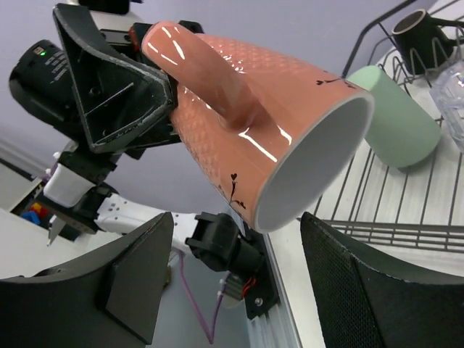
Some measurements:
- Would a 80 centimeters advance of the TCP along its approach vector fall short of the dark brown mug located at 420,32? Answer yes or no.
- no
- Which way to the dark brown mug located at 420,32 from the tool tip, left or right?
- The answer is right.
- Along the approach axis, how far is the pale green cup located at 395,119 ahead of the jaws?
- Roughly 20 centimeters.
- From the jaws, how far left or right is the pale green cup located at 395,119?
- Just about 19 centimeters right.
